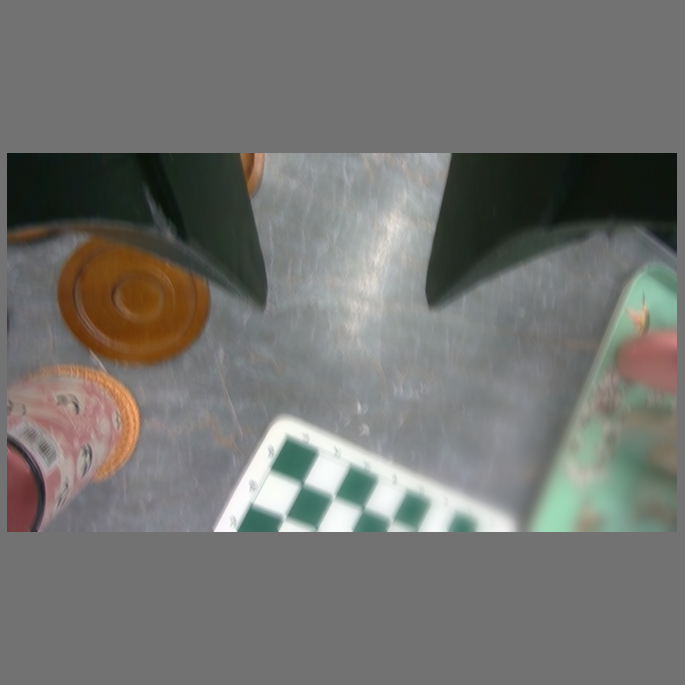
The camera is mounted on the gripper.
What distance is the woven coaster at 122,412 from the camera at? About 28.3 cm
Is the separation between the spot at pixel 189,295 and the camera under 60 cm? Yep
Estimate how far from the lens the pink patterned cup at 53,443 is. About 18.4 cm
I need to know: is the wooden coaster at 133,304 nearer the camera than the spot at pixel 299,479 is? Yep
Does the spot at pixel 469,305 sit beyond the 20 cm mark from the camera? Yep
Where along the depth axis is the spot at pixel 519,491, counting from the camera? About 41.6 cm
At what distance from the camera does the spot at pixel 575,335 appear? About 41.9 cm
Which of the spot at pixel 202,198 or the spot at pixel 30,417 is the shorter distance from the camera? The spot at pixel 202,198
